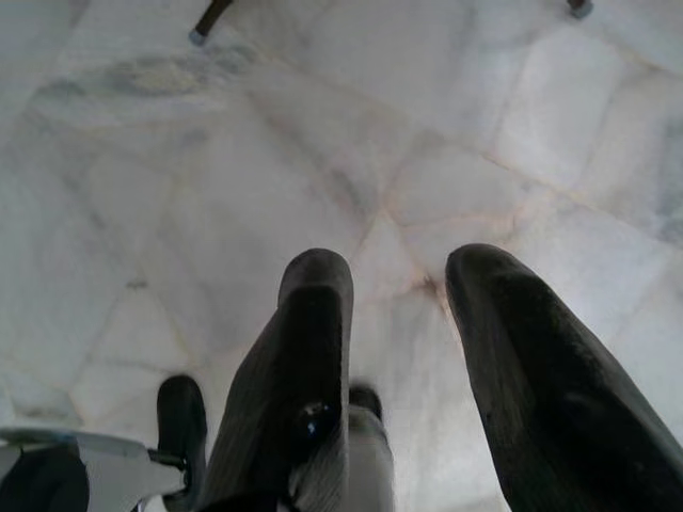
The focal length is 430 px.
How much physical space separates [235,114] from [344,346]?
685mm

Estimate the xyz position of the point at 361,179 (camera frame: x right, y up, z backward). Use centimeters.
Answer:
(3.3, 10.5, -66.6)

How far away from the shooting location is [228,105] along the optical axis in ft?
2.288

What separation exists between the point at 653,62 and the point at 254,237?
2.221 feet

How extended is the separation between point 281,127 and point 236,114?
78 millimetres

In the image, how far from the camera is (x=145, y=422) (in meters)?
0.653

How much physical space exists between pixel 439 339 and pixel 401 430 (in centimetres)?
14.2

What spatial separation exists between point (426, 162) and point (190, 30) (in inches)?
17.90

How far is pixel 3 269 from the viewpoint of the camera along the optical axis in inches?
27.45

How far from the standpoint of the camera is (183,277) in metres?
0.670

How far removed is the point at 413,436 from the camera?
617 millimetres

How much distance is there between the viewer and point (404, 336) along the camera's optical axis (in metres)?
0.632

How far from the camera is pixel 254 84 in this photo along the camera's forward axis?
2.291ft

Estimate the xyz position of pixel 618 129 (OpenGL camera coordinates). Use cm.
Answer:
(42.8, 18.1, -65.5)

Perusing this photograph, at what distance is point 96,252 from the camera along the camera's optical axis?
27.04 inches

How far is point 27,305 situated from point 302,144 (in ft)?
1.684

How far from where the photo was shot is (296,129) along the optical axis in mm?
684

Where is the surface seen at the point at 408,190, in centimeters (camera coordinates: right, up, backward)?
(10.4, 8.8, -65.9)
